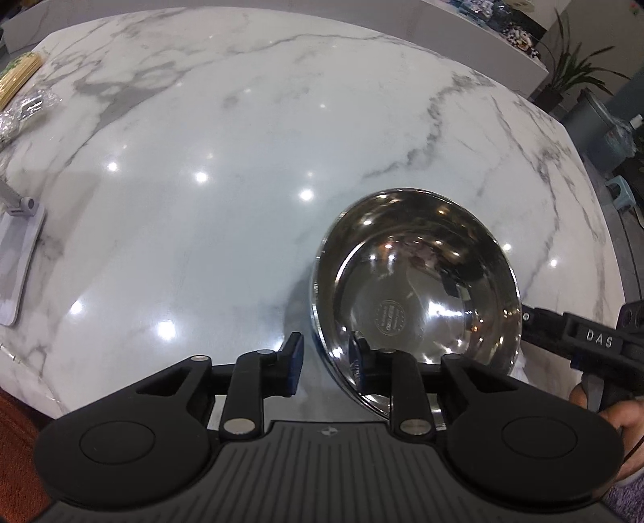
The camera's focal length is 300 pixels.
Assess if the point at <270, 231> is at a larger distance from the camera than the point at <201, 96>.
No
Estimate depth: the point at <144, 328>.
17cm
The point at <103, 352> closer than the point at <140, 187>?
Yes
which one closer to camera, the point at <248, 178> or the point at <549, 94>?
The point at <248, 178>
